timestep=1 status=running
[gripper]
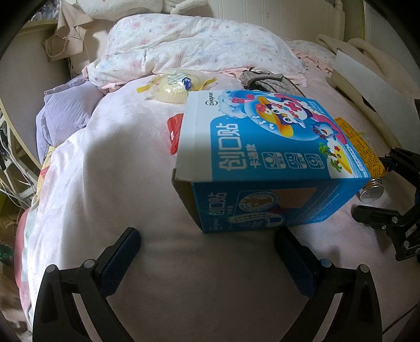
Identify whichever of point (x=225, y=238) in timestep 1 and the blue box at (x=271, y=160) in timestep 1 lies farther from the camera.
point (x=225, y=238) in timestep 1
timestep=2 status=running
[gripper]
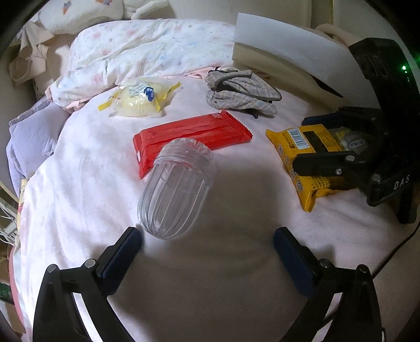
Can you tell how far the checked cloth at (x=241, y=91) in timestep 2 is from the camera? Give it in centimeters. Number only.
16.4
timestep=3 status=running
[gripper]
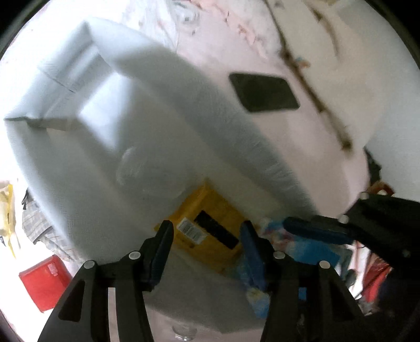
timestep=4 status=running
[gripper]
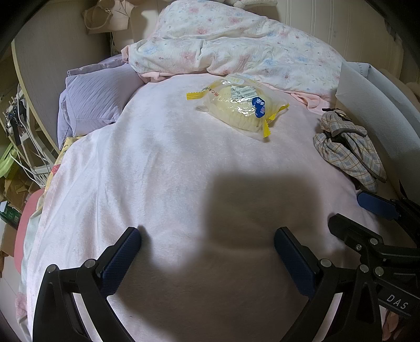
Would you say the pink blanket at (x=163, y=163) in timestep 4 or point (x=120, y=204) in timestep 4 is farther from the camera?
pink blanket at (x=163, y=163) in timestep 4
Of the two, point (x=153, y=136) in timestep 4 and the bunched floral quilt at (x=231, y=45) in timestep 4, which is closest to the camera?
point (x=153, y=136) in timestep 4
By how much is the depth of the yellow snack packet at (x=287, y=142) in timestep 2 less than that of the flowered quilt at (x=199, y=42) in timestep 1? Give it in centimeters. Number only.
13.8
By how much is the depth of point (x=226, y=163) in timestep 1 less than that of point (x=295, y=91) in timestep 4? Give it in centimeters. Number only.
15.5
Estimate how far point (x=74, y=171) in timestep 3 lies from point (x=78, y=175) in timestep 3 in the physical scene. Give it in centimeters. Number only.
0.8
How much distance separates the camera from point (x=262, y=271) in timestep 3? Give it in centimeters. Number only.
6.9
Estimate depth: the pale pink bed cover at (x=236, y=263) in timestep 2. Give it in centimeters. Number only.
9.2
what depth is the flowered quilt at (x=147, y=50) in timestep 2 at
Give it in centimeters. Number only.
23.7
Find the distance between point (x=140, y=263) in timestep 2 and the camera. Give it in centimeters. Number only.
9.3
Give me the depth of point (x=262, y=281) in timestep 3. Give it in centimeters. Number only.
6.6
